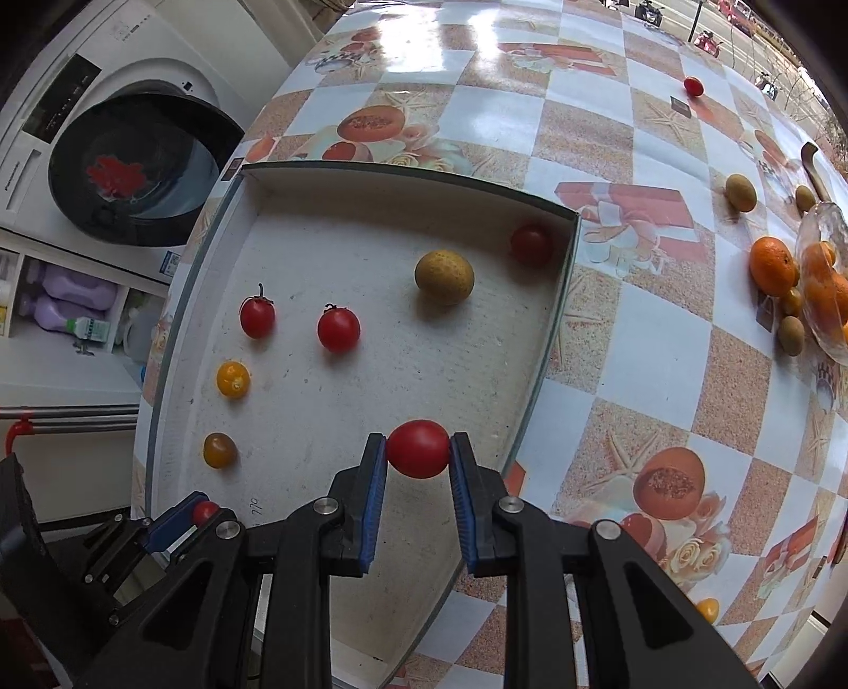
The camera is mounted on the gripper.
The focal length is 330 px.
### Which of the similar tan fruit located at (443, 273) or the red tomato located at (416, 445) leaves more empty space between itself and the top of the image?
the red tomato

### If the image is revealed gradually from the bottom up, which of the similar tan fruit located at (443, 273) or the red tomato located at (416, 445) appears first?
the red tomato

